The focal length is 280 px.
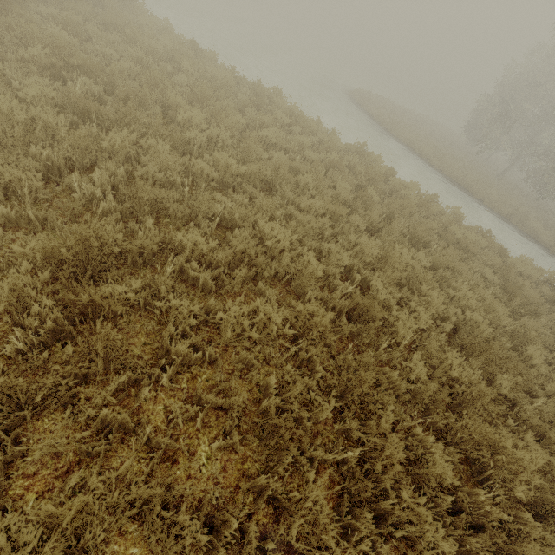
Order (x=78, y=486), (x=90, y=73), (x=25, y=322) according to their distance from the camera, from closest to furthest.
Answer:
(x=78, y=486) → (x=25, y=322) → (x=90, y=73)

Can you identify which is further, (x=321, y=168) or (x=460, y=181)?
(x=460, y=181)

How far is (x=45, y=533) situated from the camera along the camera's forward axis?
1.75 metres

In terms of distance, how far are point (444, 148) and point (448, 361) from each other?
83.6 feet

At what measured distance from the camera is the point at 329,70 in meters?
33.5

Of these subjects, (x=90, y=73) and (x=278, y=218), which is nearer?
(x=278, y=218)

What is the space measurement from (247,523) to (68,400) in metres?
1.87

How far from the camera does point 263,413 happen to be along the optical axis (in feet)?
10.3

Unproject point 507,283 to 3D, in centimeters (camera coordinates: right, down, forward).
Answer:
(689, 17, 830)

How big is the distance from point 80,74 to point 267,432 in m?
7.92

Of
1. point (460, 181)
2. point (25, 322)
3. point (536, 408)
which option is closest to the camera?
point (25, 322)

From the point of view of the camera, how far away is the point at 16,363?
8.30ft

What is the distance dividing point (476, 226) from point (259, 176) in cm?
881

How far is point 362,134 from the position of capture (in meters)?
16.4

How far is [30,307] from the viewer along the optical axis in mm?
2709

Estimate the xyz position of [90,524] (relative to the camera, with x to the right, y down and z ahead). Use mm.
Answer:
(-1259, 1662, 1869)

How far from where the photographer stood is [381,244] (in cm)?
662

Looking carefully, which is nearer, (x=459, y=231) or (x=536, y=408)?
(x=536, y=408)

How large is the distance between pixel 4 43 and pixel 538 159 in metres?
31.1

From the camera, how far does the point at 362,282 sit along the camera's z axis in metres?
5.57

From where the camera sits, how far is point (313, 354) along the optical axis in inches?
144

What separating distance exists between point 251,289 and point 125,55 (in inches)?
328

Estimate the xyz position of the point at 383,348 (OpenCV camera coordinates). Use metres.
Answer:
(1.74, 1.16, 4.55)
